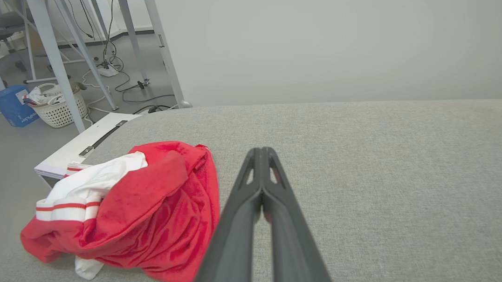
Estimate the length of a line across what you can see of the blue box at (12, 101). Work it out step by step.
True size: about 21.8 cm
Opposite edges: (6, 88), (25, 125)
Size in pixels = sqrt((25 - 6)^2 + (125 - 88)^2) = 42 px
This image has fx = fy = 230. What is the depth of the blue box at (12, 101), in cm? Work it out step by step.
Distance from the camera = focal length * true size / size in pixels = 230 * 21.8 / 42 = 119.4 cm
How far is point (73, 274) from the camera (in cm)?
22.3
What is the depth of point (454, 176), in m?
0.27
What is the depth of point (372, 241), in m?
0.22
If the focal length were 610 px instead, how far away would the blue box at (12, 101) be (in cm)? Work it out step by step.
Distance from the camera = focal length * true size / size in pixels = 610 * 21.8 / 42 = 316.6 cm
